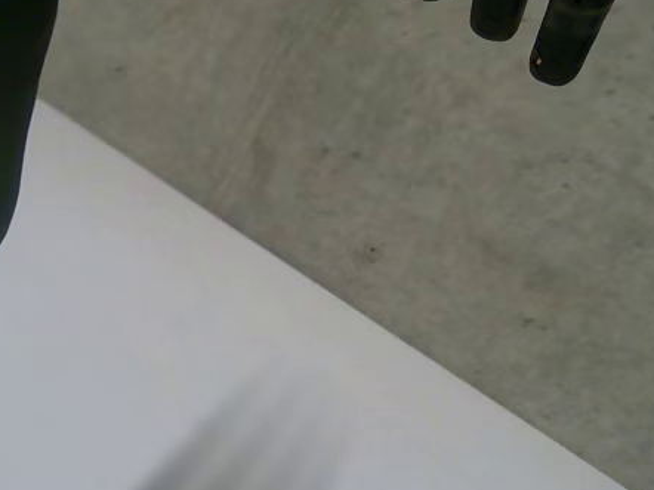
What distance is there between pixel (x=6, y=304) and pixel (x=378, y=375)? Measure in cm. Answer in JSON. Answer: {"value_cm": 37.0}
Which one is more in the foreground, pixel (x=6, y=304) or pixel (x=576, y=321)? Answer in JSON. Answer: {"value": "pixel (x=6, y=304)"}
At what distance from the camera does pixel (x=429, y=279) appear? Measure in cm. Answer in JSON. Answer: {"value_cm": 71.6}
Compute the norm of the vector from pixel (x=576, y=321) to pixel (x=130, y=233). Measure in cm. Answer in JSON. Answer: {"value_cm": 50.9}
